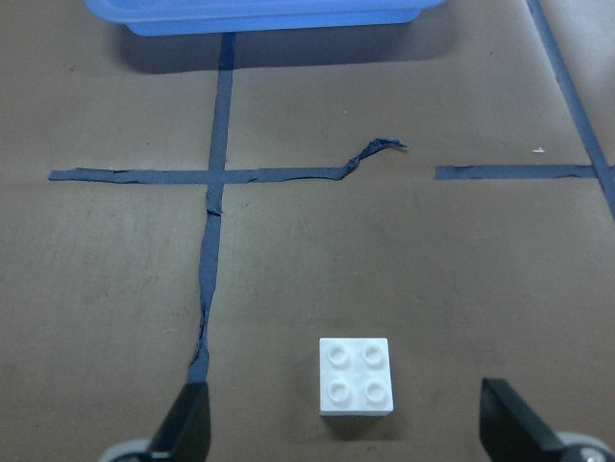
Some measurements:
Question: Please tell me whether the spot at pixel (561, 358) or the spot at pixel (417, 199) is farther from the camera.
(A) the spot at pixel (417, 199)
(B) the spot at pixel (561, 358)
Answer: (A)

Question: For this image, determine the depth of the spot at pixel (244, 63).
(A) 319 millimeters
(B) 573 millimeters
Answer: (A)

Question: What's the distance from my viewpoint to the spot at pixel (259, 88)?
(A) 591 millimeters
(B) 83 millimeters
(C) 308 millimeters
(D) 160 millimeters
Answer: (C)

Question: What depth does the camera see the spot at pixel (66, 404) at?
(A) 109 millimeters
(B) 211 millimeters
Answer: (B)

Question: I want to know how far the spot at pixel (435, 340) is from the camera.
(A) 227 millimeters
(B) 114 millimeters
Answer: (A)

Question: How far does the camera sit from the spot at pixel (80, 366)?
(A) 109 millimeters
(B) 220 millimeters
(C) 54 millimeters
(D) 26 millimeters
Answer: (B)

